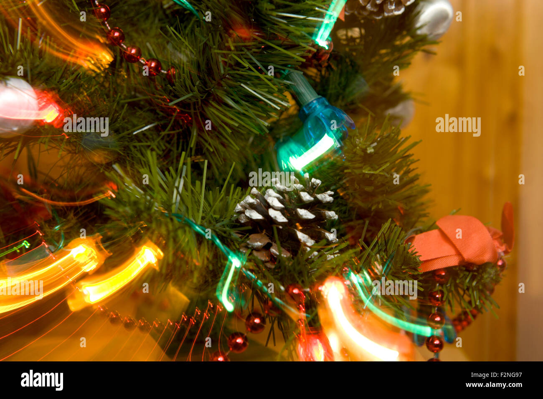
camera-to-fabric ribbon distance: 0.230 metres
depth excess of the surface at x=376, y=24 over the frosted pine cone at pixel x=287, y=219: 0.081 metres
the blue christmas light bulb distance from viewpoint: 0.235 metres
the surface at x=75, y=333 distance to camera: 0.271 metres
the surface at x=78, y=221 z-depth: 0.249 metres
